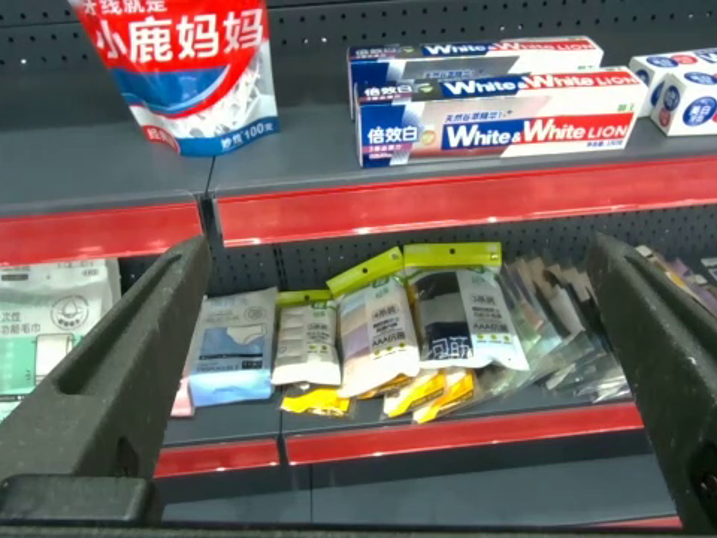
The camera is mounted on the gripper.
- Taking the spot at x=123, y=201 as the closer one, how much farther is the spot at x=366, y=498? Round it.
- 25 in
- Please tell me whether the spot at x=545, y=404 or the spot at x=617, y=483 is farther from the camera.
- The spot at x=617, y=483
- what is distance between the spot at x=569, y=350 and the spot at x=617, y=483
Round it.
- 18 in
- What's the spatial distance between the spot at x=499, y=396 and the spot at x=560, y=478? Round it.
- 18 in
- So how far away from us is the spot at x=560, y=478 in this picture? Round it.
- 40 in
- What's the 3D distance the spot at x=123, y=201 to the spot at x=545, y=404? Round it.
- 24 in
